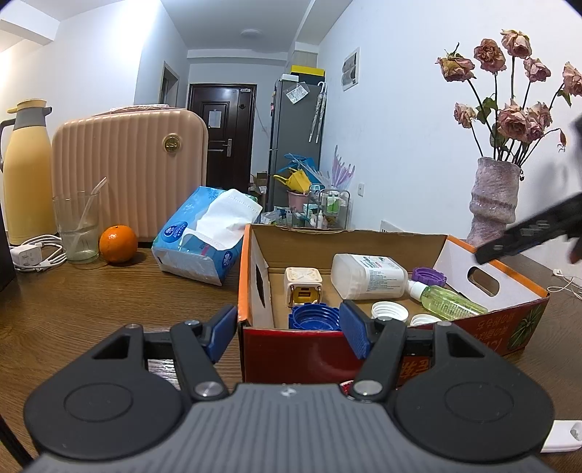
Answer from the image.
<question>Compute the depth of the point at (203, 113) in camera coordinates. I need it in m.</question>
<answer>Around 4.148 m.</answer>
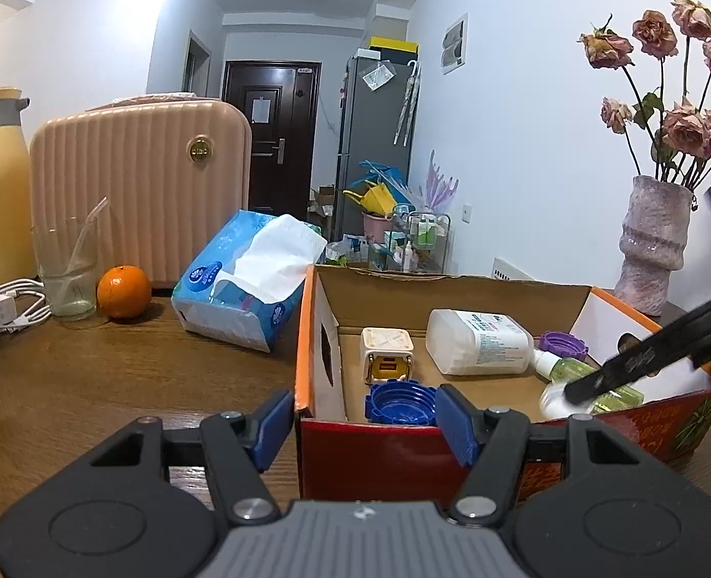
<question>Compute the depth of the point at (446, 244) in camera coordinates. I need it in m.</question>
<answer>Around 2.118 m.</answer>
